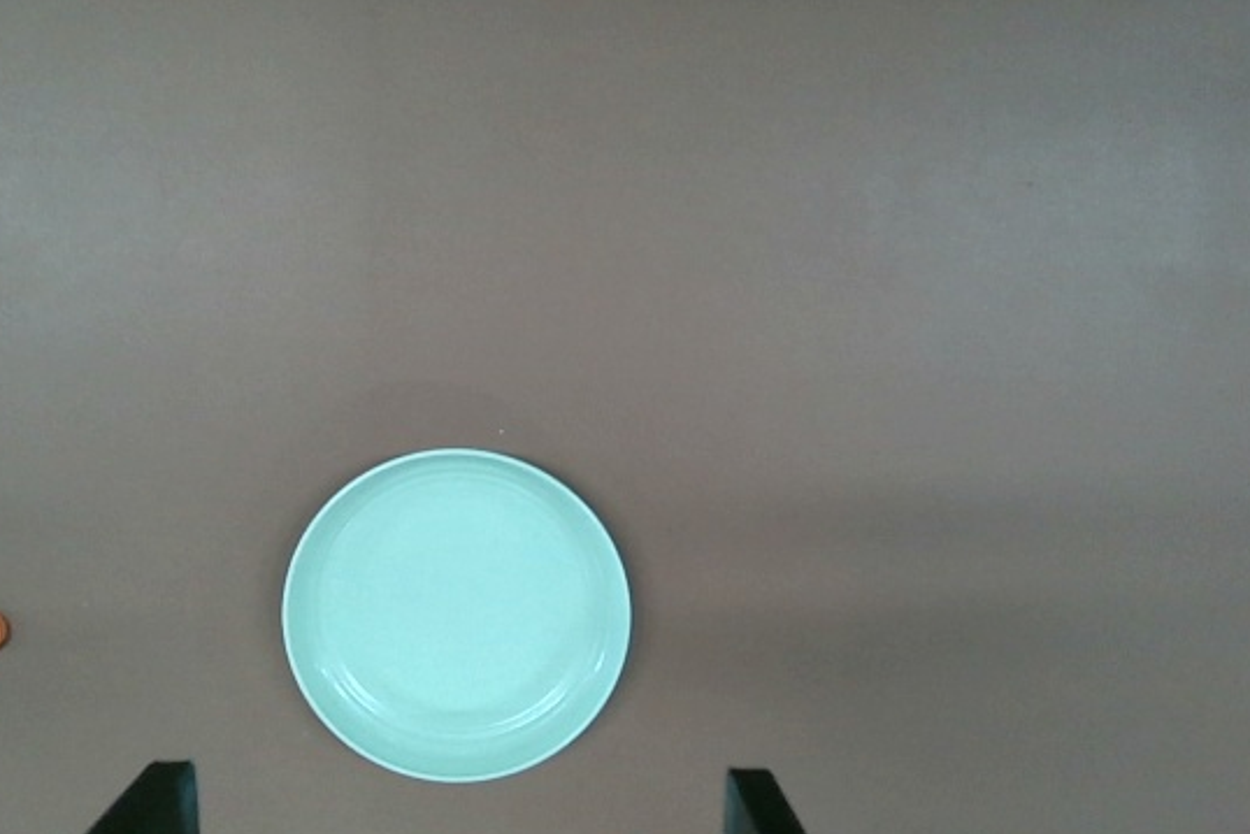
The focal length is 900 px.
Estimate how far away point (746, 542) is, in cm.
53.5
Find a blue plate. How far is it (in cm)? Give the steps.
Position in the image: (458, 598)
Endpoints: (284, 615), (628, 615)
Size in pixels = 628 − 284 = 344 px
Physical size ≈ 19.8 cm
Distance = focal length × physical size ÷ size in pixels = 900 × 19.8 ÷ 344 = 51.8 cm
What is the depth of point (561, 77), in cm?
49.4
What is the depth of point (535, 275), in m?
0.510
